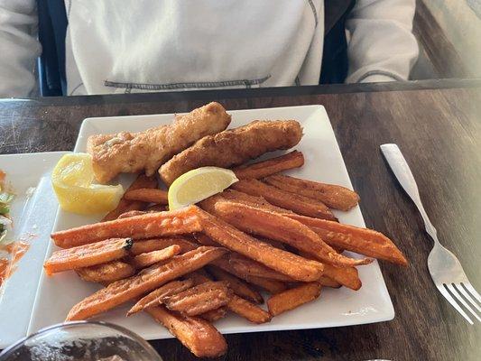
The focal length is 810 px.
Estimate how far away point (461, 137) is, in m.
0.80
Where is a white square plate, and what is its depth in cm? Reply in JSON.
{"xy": [294, 319], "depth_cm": 59.0}
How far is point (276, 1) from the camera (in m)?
0.88
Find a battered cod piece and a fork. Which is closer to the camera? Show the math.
Battered cod piece: pixel (153, 143), depth ≈ 72.6 cm
Fork: pixel (439, 254), depth ≈ 66.0 cm
Comparison: 66.0 < 72.6
Answer: fork
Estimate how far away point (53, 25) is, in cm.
93.8
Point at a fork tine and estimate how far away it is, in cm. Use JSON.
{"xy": [453, 302], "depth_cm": 62.7}
